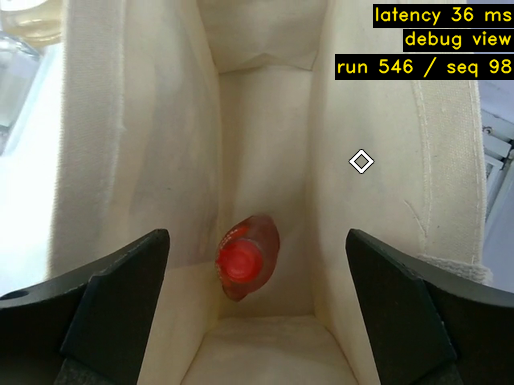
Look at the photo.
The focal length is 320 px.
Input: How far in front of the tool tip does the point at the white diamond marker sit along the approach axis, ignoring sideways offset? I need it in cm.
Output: 5.5
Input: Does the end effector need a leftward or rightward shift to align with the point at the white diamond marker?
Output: right
